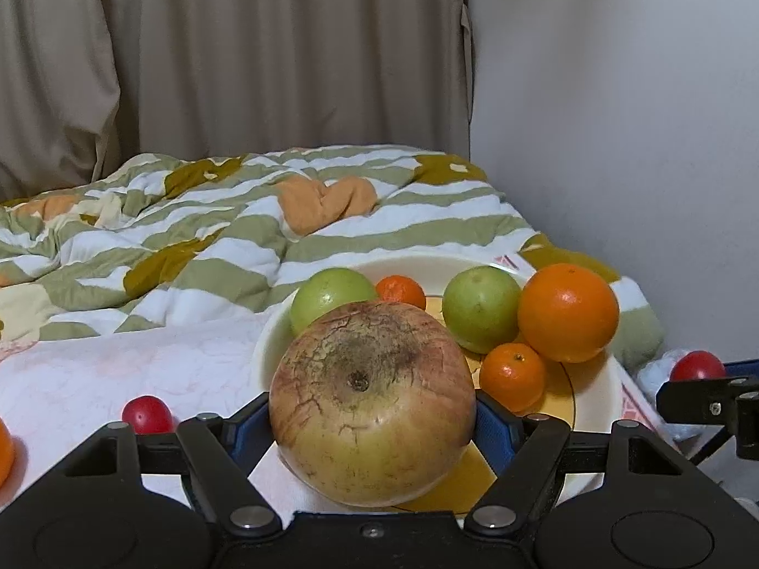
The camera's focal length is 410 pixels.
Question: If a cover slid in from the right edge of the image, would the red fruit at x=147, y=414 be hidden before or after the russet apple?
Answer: after

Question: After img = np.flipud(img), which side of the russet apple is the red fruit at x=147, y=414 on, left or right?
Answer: left

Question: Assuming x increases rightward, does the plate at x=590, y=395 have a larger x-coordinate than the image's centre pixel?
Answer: yes

